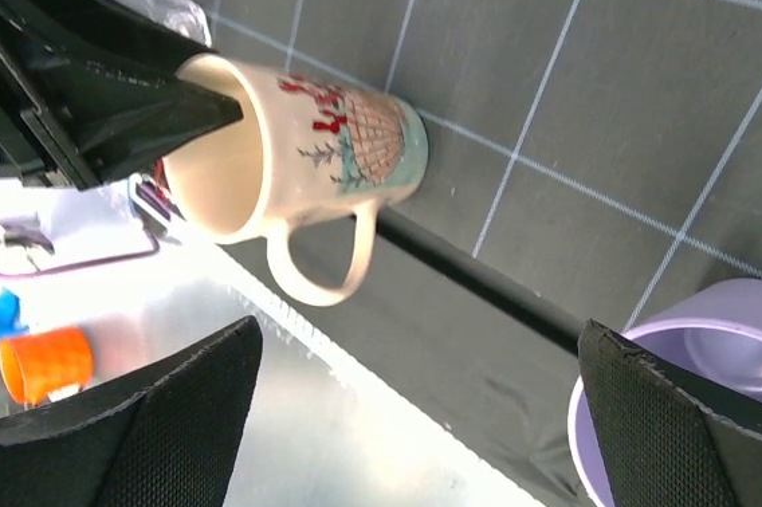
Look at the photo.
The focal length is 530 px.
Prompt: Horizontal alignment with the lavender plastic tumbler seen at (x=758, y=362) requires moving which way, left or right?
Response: Right.

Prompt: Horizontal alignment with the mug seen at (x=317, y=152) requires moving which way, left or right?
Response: Left.

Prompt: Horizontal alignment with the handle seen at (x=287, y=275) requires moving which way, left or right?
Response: Left.

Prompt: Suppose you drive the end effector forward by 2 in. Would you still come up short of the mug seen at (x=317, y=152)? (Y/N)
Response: Y.

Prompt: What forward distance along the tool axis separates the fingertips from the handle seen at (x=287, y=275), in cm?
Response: 8.3 cm.

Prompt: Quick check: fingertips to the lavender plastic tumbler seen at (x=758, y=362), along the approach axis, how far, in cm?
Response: 4.6 cm.

